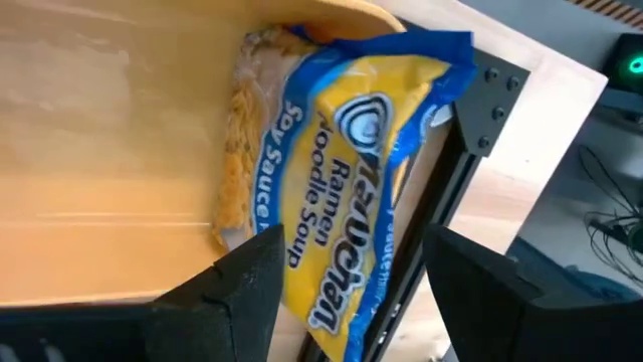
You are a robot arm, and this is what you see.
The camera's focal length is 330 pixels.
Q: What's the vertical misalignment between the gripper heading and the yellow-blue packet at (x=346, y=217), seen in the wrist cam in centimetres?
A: up: 0.3 cm
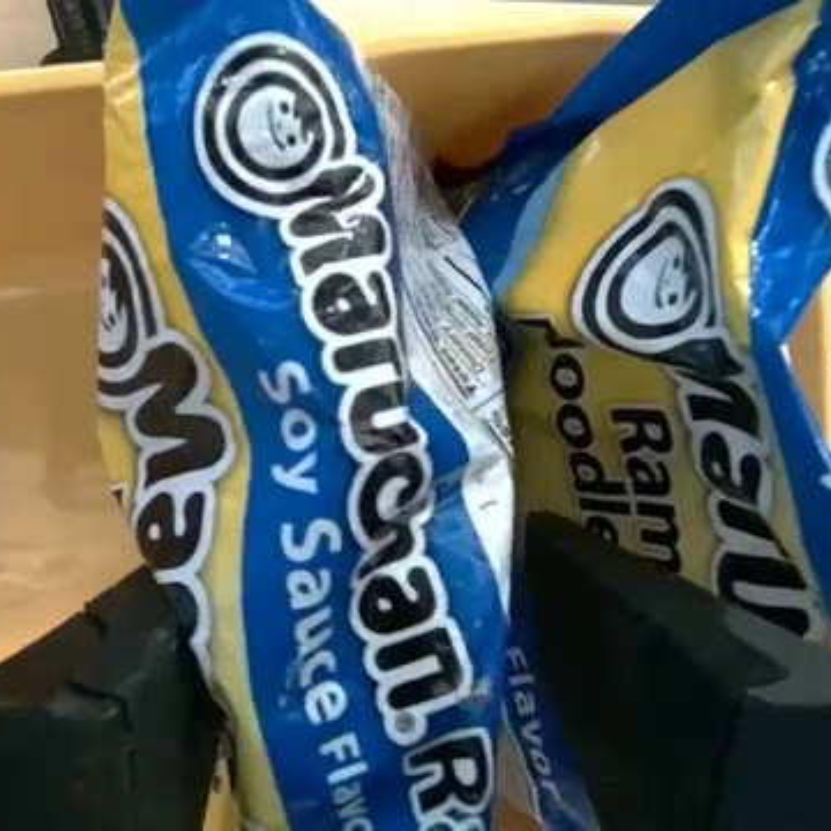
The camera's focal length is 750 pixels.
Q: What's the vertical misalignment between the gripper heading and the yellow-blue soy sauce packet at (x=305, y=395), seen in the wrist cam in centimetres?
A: up: 3.3 cm
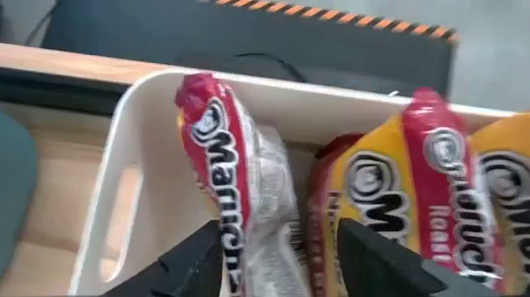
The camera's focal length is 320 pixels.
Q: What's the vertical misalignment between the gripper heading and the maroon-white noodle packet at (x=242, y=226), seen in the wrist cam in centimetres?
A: up: 0.8 cm
